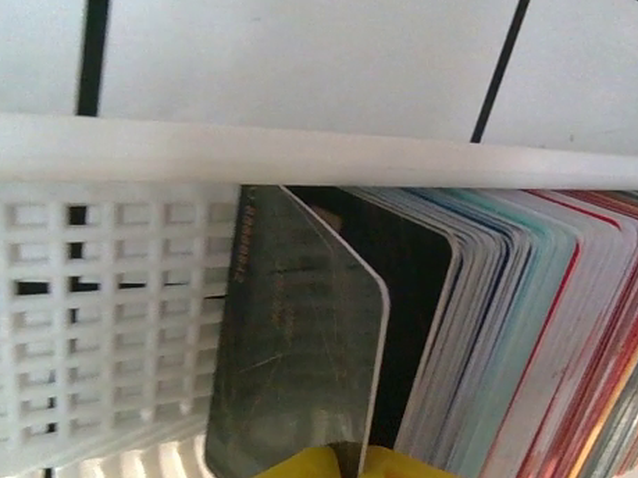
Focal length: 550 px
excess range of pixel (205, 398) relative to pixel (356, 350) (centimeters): 6.1
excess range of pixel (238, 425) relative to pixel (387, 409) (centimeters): 2.9
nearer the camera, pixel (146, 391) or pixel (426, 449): pixel (426, 449)
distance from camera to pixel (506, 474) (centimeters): 11.4
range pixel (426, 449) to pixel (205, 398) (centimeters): 6.5
